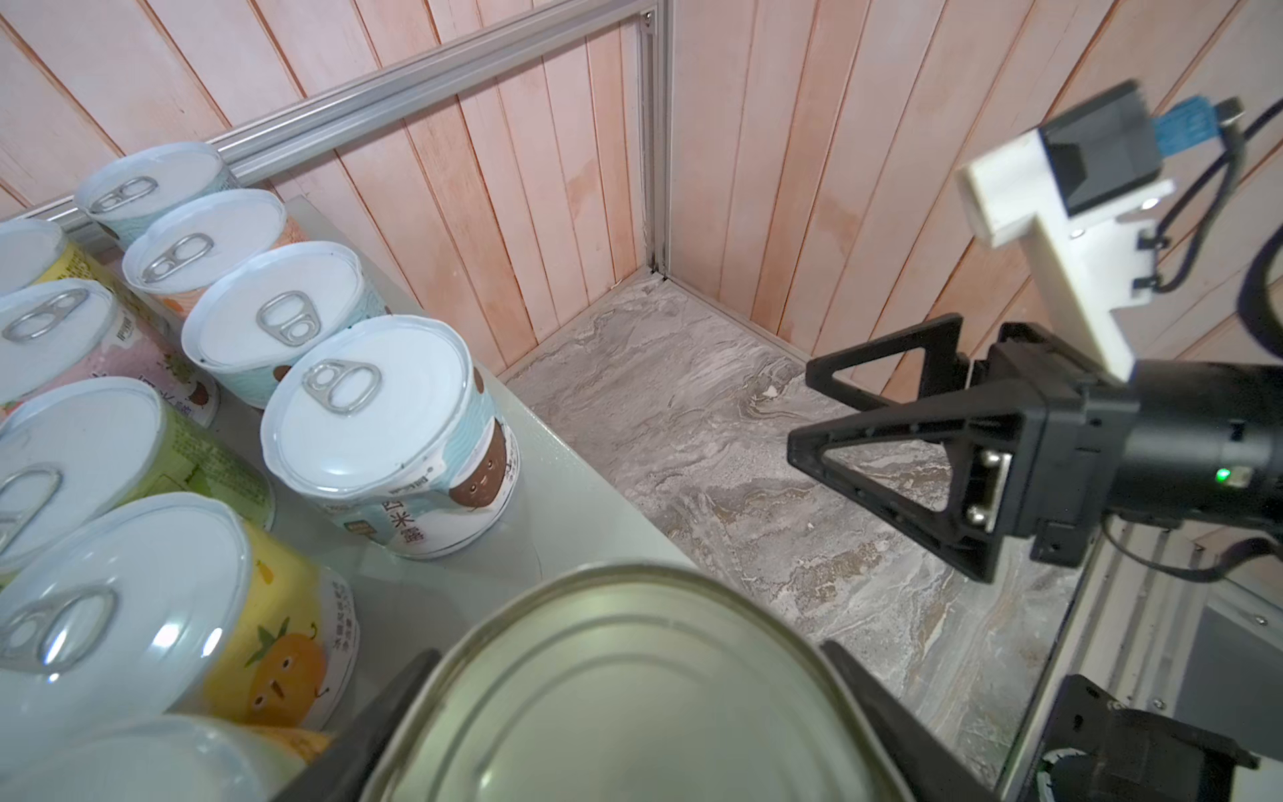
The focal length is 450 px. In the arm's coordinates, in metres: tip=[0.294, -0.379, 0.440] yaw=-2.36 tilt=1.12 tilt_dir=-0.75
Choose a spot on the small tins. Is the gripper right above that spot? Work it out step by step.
Small tins: at (361, 431)
Where the gripper would land: (630, 688)
Error right in the picture ~ -0.093 m
Error up in the picture ~ 0.075 m
Picture right, in the arm's axes = (cos(yaw), sin(yaw)) = (cos(-2.36), sin(-2.36)) = (-0.710, -0.704)
Picture up, in the arm's axes = (-sin(yaw), cos(yaw)) = (0.704, -0.710)
Move = error right * picture right + error up * picture up = -0.093 * (-0.710, -0.704) + 0.075 * (0.704, -0.710) = (0.119, 0.012) m
Goal = tip + move = (0.294, -0.379) + (0.119, 0.012) = (0.413, -0.367) m
Distance to move = sqrt(0.119**2 + 0.012**2) = 0.120 m
Lined up (within 0.02 m)? 0.120 >= 0.02, so no
